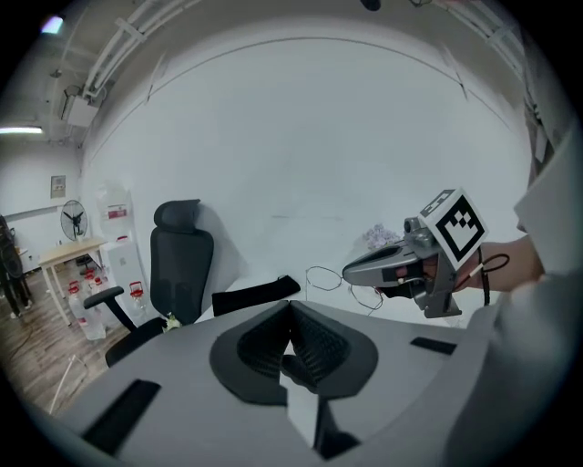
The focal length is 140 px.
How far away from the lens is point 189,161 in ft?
1.951

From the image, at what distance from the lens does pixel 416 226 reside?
155 mm

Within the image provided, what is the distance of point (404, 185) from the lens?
482mm

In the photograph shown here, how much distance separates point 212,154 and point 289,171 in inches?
15.81

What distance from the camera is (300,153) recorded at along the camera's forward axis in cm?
52.2

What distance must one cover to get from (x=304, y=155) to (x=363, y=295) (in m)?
0.654

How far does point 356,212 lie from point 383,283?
448mm

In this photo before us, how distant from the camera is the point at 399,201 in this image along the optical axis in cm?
50.0

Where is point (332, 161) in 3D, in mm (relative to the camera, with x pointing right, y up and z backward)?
(166, 289, -511)

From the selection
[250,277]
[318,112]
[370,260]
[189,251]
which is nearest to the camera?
[370,260]

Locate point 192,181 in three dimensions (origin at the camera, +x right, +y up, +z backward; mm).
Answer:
(-523, 275, -614)

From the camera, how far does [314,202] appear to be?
55.6cm

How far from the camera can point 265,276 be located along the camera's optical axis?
26.04 inches

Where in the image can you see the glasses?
(332, 279)

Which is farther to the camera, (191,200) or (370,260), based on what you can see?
(191,200)

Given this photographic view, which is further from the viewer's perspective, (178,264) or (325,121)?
(178,264)

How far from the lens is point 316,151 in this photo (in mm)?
511

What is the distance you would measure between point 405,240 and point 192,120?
1.035m
